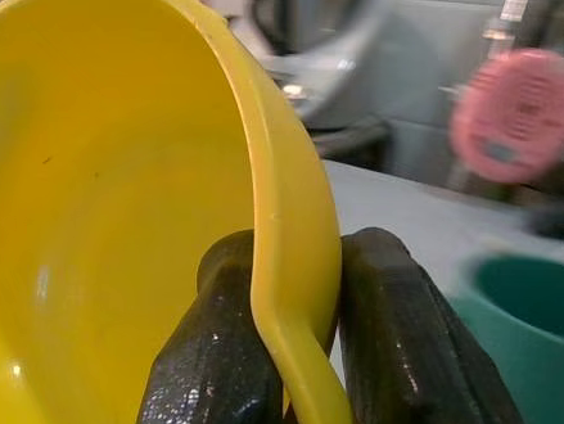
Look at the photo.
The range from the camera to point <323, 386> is 6.0 centimeters.
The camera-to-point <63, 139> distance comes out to 15.0 centimeters.
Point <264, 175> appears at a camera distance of 6.7 centimeters.
